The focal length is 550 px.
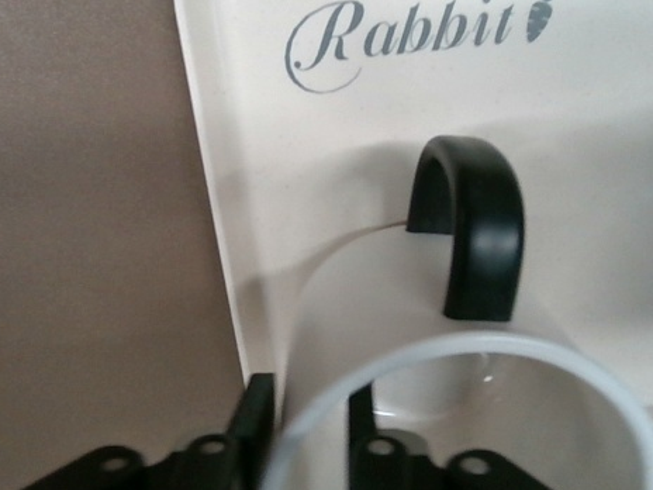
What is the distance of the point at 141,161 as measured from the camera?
18.7 centimetres

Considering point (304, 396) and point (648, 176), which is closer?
point (304, 396)

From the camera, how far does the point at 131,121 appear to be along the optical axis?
18.2cm

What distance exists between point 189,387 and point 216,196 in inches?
3.40

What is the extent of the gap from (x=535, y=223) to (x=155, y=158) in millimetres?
136

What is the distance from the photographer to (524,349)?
12.2 centimetres

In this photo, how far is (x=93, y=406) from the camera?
22.4 centimetres

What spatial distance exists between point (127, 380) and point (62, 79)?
11.6 cm

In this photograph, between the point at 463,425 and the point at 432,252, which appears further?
the point at 463,425

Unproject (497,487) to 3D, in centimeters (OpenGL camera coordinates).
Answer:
(3.3, -4.6, -10.5)

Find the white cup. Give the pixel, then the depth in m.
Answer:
(352,314), 0.145 m

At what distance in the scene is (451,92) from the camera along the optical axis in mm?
177

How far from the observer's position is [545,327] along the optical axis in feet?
0.466

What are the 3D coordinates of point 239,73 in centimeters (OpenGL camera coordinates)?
(-2.8, 5.5, -17.4)

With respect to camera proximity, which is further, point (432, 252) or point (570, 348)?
point (432, 252)

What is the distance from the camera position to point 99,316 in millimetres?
209

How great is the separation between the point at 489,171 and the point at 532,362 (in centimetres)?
9.2

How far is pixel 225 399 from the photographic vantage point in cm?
22.3
